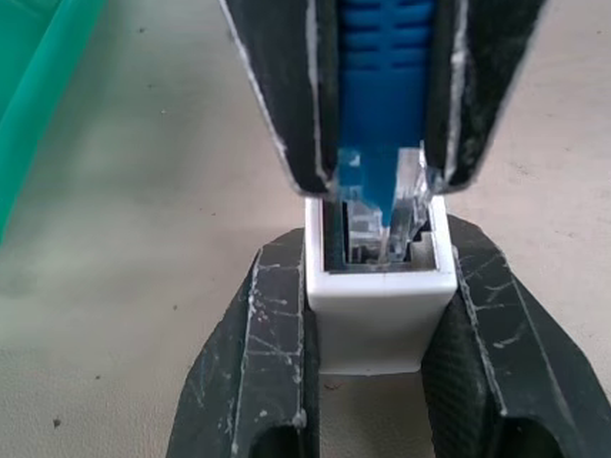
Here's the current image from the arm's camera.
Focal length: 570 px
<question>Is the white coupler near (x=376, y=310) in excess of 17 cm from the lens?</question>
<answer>No</answer>
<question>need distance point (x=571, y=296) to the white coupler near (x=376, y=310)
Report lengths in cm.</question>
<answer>Approximately 4.1 cm.</answer>
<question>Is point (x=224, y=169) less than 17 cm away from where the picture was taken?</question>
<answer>Yes</answer>
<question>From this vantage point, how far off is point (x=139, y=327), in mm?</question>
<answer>Approximately 96 mm.</answer>
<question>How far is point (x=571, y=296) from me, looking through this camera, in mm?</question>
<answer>That's 94 mm.</answer>
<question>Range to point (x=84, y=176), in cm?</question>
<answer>It's roughly 11.3 cm from the lens.</answer>
